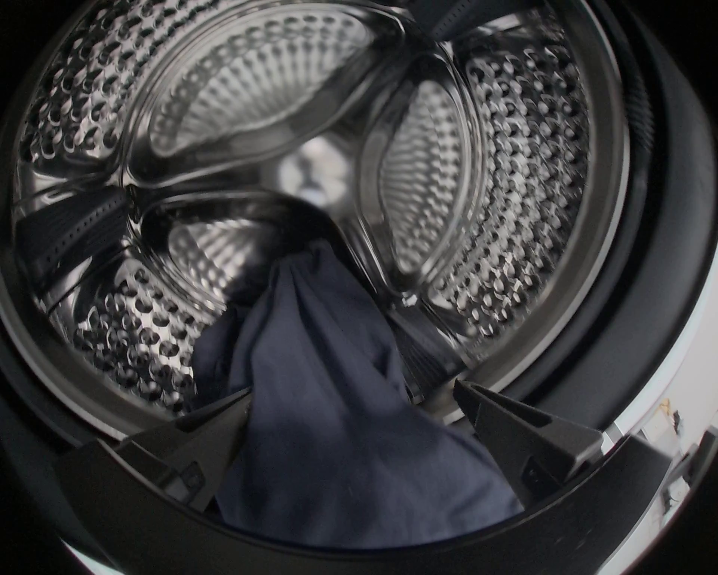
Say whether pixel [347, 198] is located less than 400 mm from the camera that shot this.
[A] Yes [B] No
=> [A] Yes
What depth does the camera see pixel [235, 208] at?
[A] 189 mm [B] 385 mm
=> [A] 189 mm
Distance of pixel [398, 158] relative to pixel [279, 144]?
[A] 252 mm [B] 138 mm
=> [B] 138 mm
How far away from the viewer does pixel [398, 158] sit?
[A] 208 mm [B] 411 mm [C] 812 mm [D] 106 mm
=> [A] 208 mm
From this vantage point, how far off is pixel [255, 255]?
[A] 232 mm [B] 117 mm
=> [A] 232 mm
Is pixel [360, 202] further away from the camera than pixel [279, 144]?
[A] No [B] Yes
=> [B] Yes
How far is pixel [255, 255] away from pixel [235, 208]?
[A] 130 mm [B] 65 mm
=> [B] 65 mm
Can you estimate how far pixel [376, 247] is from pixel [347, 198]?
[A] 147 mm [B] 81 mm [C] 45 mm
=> [B] 81 mm
